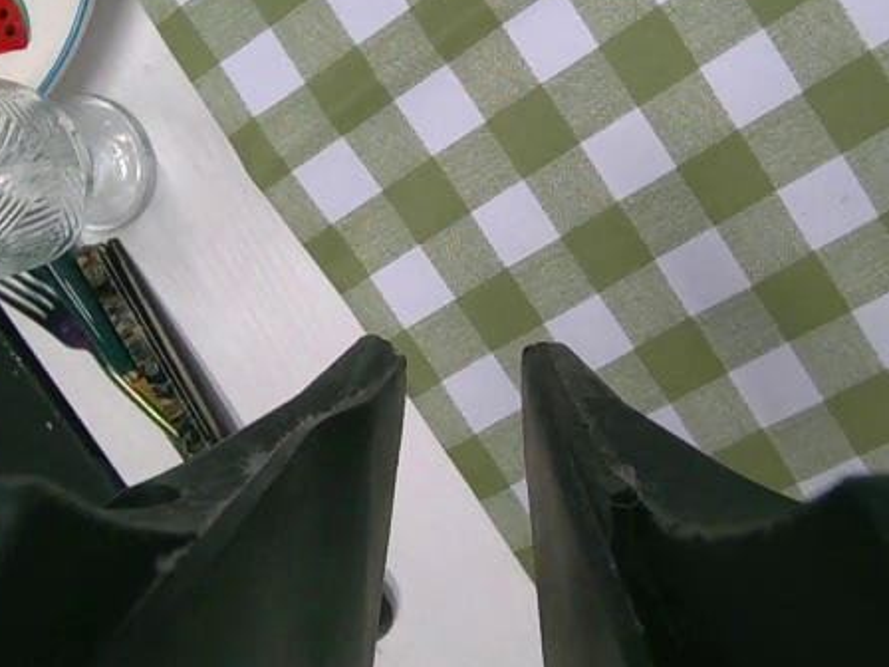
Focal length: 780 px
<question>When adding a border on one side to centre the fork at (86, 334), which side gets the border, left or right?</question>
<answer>Left.</answer>
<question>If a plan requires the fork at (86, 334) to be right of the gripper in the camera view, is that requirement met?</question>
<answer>No.</answer>
